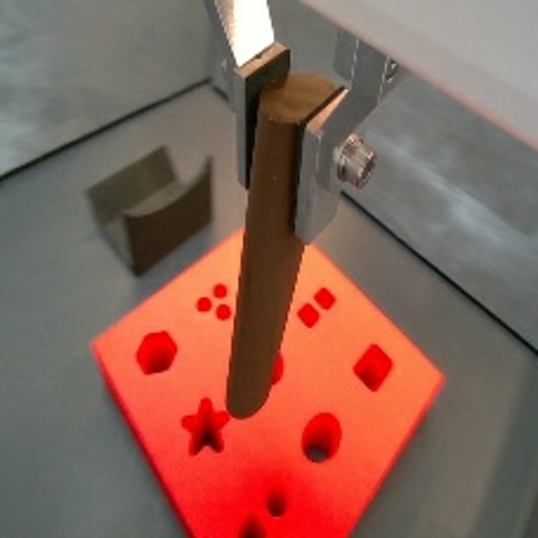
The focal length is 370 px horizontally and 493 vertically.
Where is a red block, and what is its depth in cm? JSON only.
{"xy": [289, 482], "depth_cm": 27.8}
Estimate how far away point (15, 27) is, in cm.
49.9
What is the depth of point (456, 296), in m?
0.456
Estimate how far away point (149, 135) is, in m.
0.581
